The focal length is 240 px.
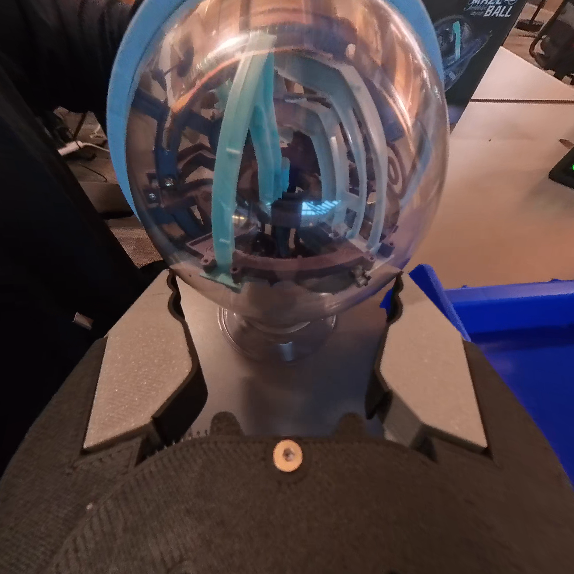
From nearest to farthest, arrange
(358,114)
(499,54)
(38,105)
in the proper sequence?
(358,114) < (38,105) < (499,54)

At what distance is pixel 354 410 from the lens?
18.1cm

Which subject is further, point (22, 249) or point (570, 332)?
point (570, 332)

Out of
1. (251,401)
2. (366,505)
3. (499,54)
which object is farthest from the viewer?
(499,54)

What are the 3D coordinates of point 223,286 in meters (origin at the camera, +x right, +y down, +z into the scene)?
(-0.025, 0.000, 0.097)

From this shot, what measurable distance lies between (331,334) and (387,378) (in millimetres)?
146

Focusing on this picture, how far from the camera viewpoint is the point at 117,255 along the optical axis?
0.926 feet

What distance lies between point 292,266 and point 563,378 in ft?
0.85

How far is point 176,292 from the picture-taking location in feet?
0.35

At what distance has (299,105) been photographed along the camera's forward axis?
79 millimetres

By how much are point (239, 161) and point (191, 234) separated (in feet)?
0.11

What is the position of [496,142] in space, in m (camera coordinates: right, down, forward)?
(0.350, -0.241, 0.411)

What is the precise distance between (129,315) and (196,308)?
0.445ft

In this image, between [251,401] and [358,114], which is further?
[251,401]

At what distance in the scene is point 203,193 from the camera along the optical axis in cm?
8.9

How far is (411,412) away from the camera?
0.06m

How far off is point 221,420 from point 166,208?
7.6cm

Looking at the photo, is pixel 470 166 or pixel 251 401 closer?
pixel 251 401

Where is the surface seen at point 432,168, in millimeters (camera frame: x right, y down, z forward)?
(53, -43, 90)

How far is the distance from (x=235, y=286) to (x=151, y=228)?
0.134ft

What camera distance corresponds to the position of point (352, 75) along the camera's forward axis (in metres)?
0.08

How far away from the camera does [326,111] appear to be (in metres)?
0.08

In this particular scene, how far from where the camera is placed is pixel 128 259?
31.7cm
